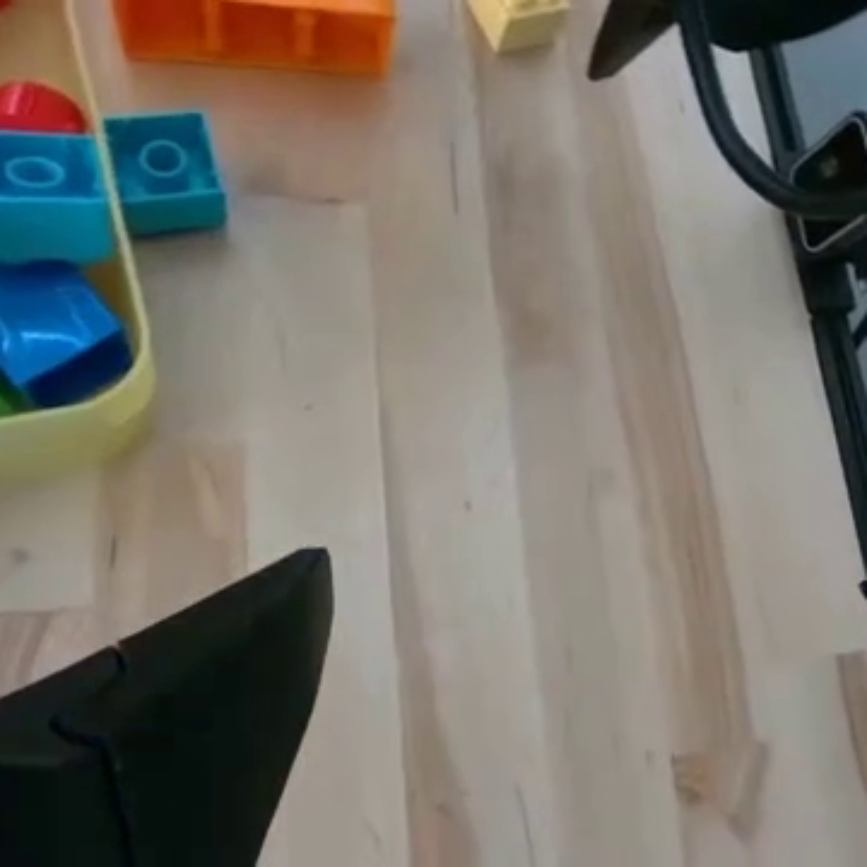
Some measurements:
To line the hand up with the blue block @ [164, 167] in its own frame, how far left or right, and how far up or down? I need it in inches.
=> 5 inches left / 2 inches up
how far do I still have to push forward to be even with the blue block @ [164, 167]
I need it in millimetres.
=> 174 millimetres
